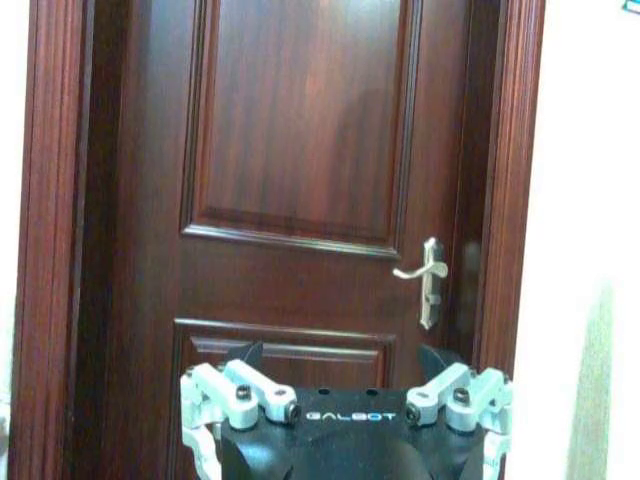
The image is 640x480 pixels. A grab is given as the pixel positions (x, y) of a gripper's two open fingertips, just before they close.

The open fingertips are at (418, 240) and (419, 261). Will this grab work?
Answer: No

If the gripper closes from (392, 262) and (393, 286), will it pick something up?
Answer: No

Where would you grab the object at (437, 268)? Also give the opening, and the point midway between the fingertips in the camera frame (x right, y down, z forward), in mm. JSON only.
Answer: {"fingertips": [[416, 259], [416, 280]], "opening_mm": 32, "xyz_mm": [186, 39, 661]}

